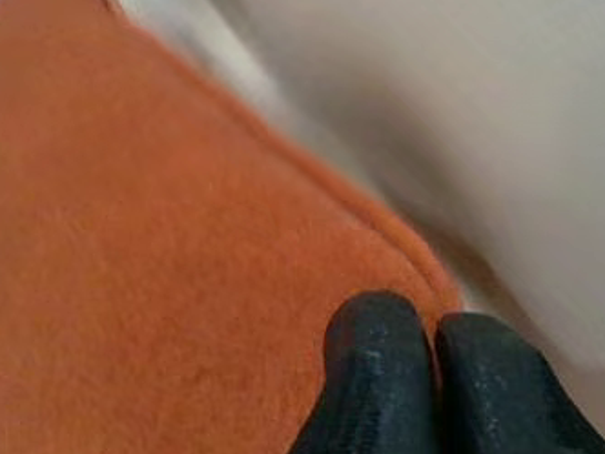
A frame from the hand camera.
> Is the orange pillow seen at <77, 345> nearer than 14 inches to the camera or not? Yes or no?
Yes
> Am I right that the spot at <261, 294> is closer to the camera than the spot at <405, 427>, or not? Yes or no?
No
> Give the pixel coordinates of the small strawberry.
No small strawberry in view
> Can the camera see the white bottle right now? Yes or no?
No
